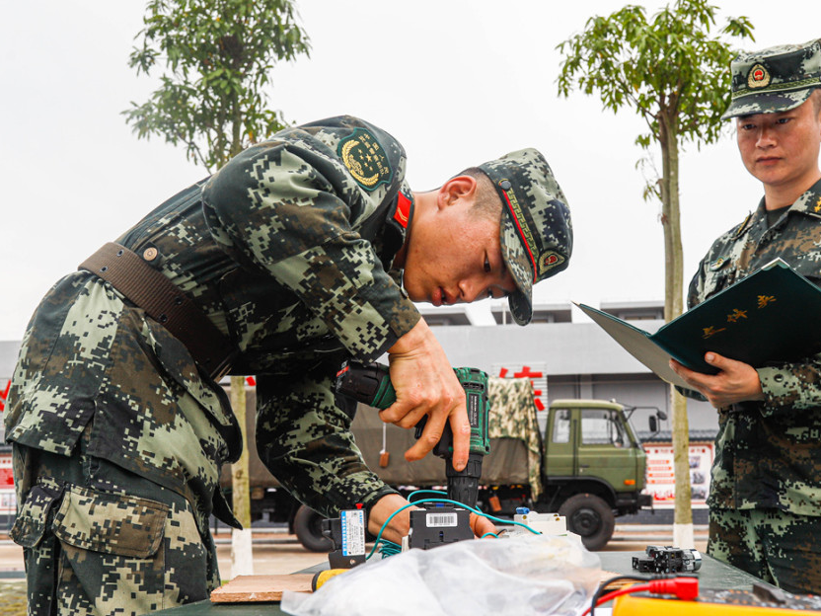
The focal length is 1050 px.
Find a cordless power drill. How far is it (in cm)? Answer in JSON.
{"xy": [477, 413], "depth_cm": 145.5}
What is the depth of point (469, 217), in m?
1.623
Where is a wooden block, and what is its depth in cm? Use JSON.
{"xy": [261, 588], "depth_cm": 130.7}
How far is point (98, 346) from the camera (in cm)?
139.0
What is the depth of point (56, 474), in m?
1.347
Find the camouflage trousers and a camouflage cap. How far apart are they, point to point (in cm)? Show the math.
Camouflage trousers: pixel (813, 551), depth: about 169.3 cm
Camouflage cap: pixel (531, 224), depth: about 163.8 cm
Gap across the image: about 69.4 cm
Depth gap = 169.3 - 163.8 = 5.5 cm
Total distance = sqrt(gap across the image^2 + depth gap^2) = sqrt(69.4^2 + 5.5^2) = 69.6 cm
